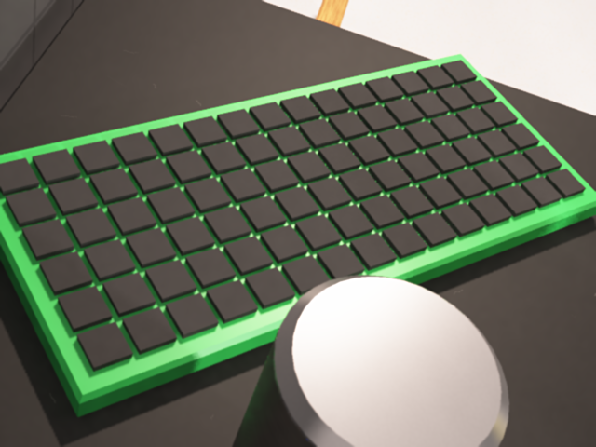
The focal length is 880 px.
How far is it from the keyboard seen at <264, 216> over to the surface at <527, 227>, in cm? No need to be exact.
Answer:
14 centimetres
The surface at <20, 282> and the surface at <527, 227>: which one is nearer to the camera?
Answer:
The surface at <20, 282>
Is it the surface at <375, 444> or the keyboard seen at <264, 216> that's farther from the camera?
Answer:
The keyboard seen at <264, 216>
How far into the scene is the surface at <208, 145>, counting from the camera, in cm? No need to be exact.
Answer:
43 centimetres
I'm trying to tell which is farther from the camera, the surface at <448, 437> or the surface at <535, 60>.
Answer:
The surface at <535, 60>
